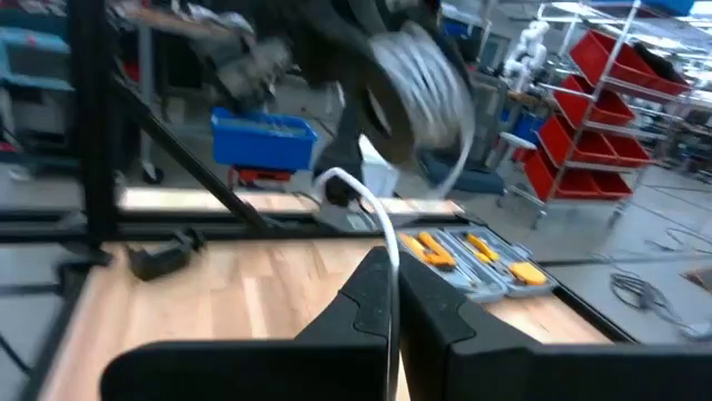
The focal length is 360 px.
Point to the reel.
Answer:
[412, 72]

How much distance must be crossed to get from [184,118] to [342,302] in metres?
2.772

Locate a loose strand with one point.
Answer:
(456, 167)

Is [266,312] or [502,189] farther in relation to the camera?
[502,189]

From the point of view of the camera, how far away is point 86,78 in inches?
16.47

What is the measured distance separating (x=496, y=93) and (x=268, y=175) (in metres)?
1.678

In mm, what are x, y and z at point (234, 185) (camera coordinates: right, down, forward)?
(-712, -98, 2071)

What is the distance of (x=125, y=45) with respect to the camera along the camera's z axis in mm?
1967

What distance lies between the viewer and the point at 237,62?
0.235 meters

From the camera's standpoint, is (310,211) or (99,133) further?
(310,211)

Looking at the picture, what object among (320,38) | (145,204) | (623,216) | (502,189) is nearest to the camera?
(320,38)

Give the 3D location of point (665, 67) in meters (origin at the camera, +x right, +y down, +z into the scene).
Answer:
(2.415, -1.059, 2.800)

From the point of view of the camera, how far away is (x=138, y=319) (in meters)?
0.409

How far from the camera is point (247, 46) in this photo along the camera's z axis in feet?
0.773

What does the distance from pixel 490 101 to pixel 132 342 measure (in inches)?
101.98

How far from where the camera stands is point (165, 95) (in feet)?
8.988

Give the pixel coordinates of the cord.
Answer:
(388, 235)

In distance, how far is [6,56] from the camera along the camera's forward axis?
5.397 feet

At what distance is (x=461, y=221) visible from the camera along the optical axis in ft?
2.703

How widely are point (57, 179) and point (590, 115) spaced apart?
354.5cm
